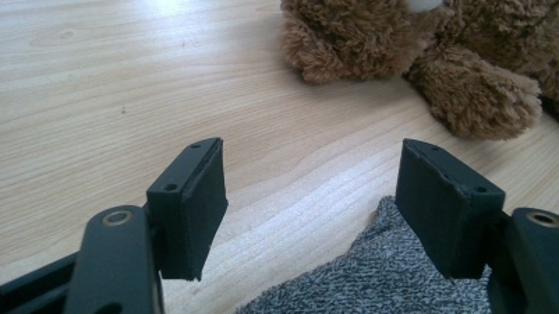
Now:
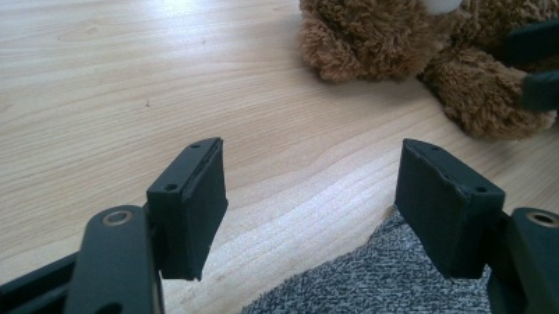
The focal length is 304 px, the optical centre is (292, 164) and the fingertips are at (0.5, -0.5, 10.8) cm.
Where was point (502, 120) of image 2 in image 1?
[487, 120]
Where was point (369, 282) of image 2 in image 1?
[349, 293]
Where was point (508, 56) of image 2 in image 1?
[493, 54]
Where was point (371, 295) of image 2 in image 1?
[350, 306]
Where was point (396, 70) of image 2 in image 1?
[380, 70]
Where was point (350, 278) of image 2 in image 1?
[328, 290]
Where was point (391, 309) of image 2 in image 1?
out of view
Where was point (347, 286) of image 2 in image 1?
[325, 299]
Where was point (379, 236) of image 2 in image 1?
[361, 244]
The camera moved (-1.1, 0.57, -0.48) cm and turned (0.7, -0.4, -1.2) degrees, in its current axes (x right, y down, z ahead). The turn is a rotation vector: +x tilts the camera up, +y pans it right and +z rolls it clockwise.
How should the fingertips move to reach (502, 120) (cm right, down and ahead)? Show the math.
Same point in image 1: (487, 120)
Lens distortion: small
Without the rotation = (487, 120) rotated by (-0.7, 0.4, 1.2) degrees = (491, 128)
Shift in x = 491 - 502 = -11 px
Pixels from centre = 491 - 292 = 199 px
Depth = (focal length * move right - pixels from centre * move ahead) / shift = (304 * (-1.1) - 199 * (-0.48)) / (-11) = (-334.4 - (-95.52)) / (-11) = -238.88 / (-11) = 21.7 cm
Right of the camera: about 15.2 cm
Down from the camera: about -3.2 cm
Offset = (right, down, depth) - fingertips = (15.2, -3.2, 21.7) - (0.5, -0.5, 10.8) = (14.7, -2.7, 10.9) cm
Between the fingers? no
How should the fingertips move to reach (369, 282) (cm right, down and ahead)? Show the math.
Same point in image 1: (349, 293)
Lens distortion: small
Without the rotation = (349, 293) rotated by (-0.7, 0.4, 1.2) degrees = (349, 299)
Shift in x = 349 - 369 = -20 px
Pixels from centre = 349 - 292 = 57 px
Depth = (focal length * move right - pixels from centre * move ahead) / shift = (304 * (-1.1) - 57 * (-0.48)) / (-20) = (-334.4 - (-27.36)) / (-20) = -307.04 / (-20) = 15.4 cm
Right of the camera = (x - centre x) * depth / focal length = (369 - 292) * 15.4 / 304 = 3.9 cm
Down from the camera = (y - centre y) * depth / focal length = (282 - 164) * 15.4 / 304 = 6.0 cm
Offset = (right, down, depth) - fingertips = (3.9, 6.0, 15.4) - (0.5, -0.5, 10.8) = (3.4, 6.5, 4.6) cm
Between the fingers? no
